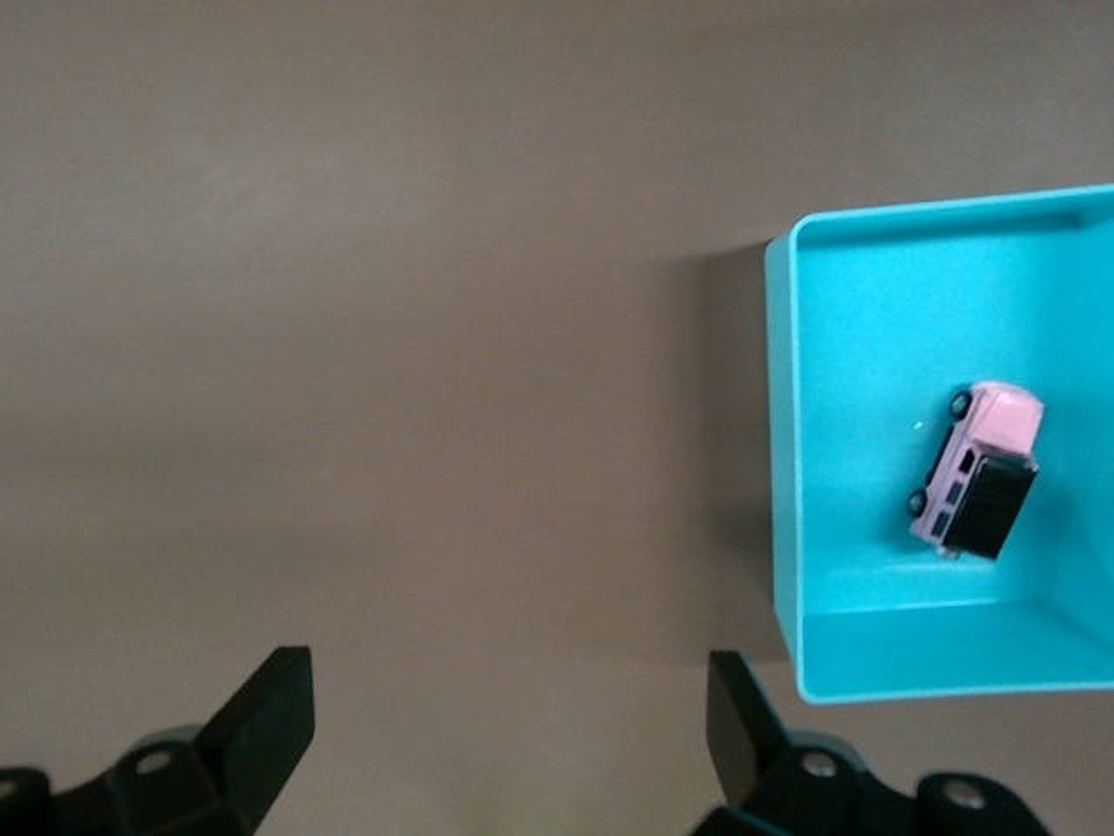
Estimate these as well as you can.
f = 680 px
> Let me know the depth of the turquoise bin at (899, 305).
approximately 45.4 cm
> Determine the distance from the turquoise bin at (899, 305) to the toy at (972, 495).
approximately 13.6 cm
> Whats the length of the toy at (972, 495)
approximately 12.7 cm
